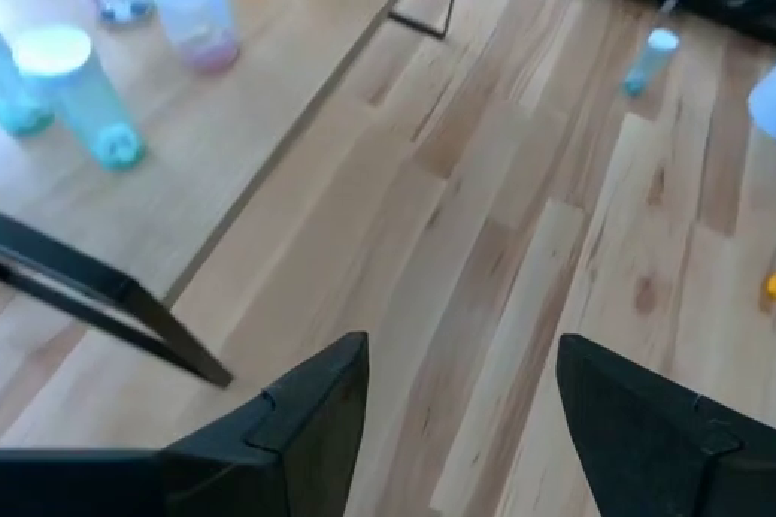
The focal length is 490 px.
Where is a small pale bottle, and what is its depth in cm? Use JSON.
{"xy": [55, 57], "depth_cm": 17.9}
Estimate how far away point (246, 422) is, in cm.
6.5
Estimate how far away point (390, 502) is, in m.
0.324
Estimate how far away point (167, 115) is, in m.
0.248
